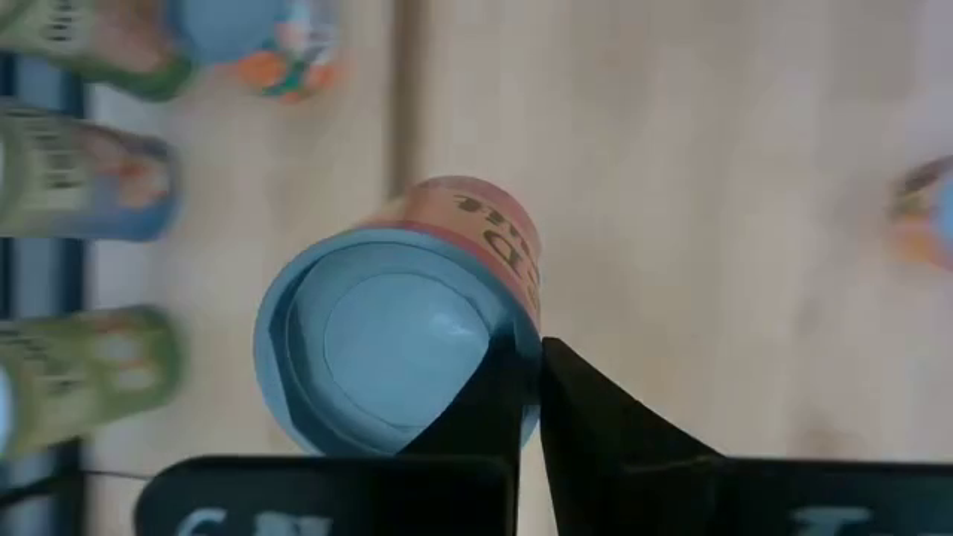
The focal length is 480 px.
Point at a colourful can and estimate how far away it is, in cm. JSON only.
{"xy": [87, 185], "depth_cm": 23.6}
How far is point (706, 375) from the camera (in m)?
0.287
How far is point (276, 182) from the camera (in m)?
0.281
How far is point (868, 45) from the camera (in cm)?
26.9
